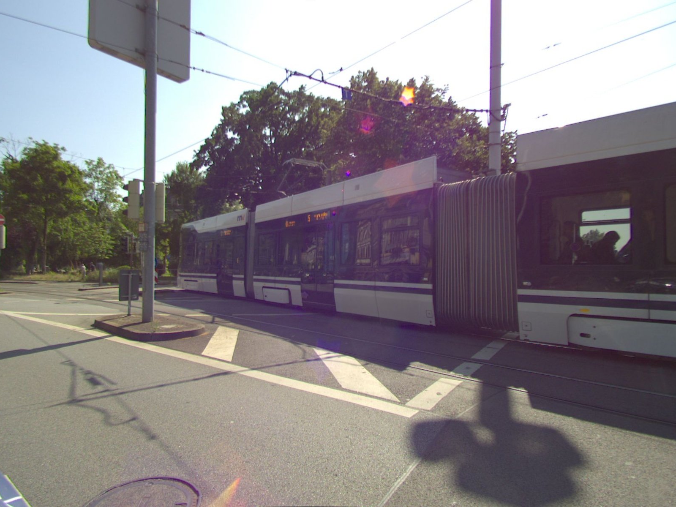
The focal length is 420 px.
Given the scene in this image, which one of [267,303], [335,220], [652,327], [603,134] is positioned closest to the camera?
[652,327]

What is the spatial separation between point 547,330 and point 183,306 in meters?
13.3

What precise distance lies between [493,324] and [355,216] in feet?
14.1

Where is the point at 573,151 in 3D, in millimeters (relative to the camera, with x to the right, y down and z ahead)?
(3617, -1522, 6717)

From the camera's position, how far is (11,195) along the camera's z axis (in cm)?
3978

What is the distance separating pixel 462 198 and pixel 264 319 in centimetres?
646

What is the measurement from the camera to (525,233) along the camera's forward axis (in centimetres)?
723

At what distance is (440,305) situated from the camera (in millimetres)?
8479

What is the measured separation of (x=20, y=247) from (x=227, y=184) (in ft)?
111

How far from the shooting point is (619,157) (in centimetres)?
629

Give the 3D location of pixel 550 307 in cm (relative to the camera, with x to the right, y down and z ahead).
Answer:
(346, 86, 711)

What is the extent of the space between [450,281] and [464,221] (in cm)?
115

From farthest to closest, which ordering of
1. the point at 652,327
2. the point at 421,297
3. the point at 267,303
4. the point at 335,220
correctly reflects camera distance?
1. the point at 267,303
2. the point at 335,220
3. the point at 421,297
4. the point at 652,327

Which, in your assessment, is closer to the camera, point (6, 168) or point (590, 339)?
point (590, 339)

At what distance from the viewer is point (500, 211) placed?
7694mm

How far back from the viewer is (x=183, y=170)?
219 feet

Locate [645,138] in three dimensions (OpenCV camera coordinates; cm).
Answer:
(424, -155, 610)

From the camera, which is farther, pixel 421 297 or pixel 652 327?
pixel 421 297

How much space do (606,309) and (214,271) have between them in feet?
63.3

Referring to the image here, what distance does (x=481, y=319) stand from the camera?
7.95m

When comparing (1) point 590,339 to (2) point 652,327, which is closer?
(2) point 652,327

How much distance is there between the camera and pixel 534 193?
7.18m

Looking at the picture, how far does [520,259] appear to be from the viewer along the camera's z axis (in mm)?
7409
